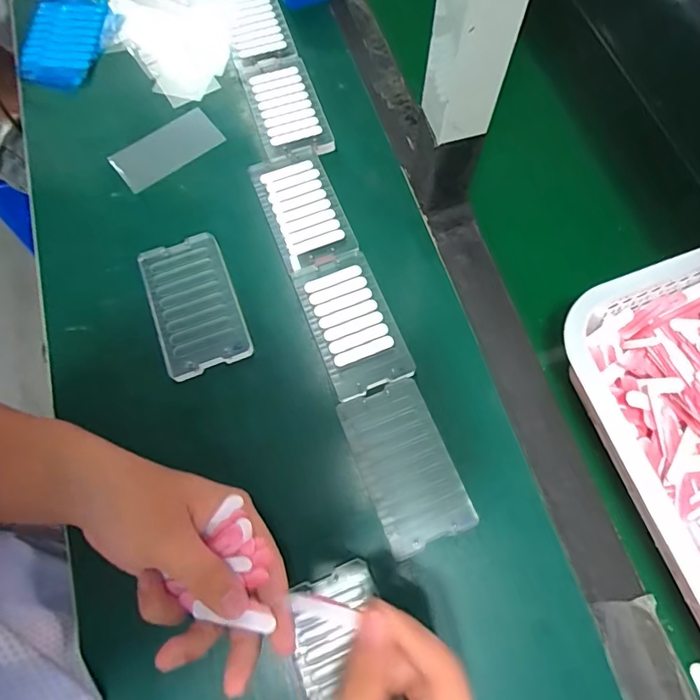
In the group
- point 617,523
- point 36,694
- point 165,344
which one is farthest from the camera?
point 165,344

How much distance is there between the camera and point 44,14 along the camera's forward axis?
55.5 cm

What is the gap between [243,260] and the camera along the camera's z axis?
44.2 centimetres

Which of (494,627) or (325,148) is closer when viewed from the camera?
(494,627)

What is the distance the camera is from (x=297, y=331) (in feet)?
1.394

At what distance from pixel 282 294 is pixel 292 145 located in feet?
0.510

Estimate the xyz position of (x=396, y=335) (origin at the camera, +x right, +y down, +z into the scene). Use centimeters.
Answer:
(3.9, -1.3, 41.0)

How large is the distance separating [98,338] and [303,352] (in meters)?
0.179

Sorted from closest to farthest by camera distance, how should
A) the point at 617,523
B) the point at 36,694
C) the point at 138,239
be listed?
the point at 36,694, the point at 617,523, the point at 138,239

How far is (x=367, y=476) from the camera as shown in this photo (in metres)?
0.377

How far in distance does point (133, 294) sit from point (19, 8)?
0.520 meters

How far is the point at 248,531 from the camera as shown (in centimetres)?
28.4

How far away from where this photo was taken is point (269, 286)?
434 mm

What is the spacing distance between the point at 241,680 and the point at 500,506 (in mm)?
206

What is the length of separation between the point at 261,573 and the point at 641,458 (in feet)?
0.878

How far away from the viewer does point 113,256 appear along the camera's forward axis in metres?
0.456

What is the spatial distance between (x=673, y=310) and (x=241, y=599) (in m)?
0.366

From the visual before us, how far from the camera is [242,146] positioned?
1.594 ft

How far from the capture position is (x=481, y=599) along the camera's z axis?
0.349 m

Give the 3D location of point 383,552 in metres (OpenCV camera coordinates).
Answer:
(0.025, 0.147, 0.358)

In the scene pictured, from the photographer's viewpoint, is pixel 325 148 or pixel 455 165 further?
pixel 325 148

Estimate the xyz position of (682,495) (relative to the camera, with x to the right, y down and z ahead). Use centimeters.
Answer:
(22.8, 10.0, 32.5)

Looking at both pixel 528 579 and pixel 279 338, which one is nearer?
pixel 528 579
